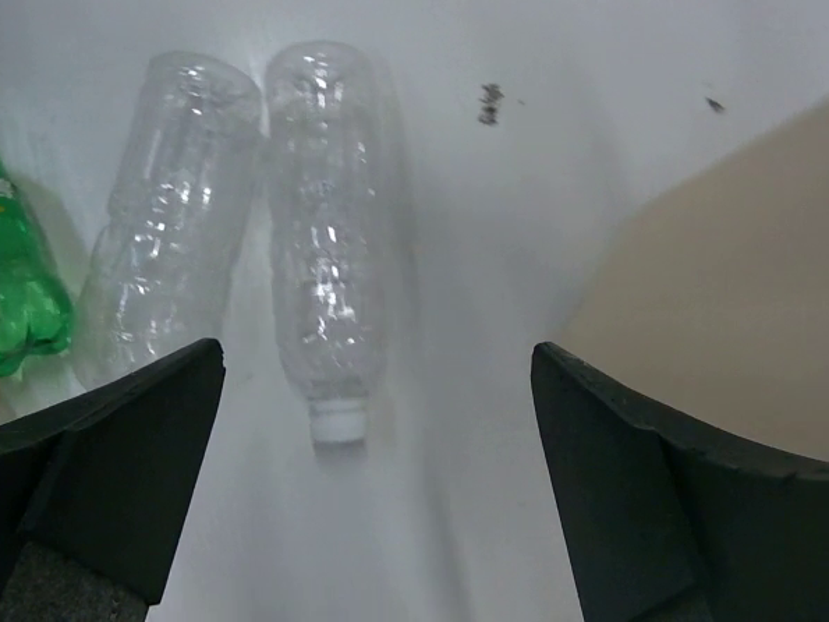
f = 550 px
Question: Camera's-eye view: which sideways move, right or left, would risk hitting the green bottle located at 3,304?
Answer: Left

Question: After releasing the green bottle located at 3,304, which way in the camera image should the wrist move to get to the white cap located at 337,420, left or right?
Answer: Right

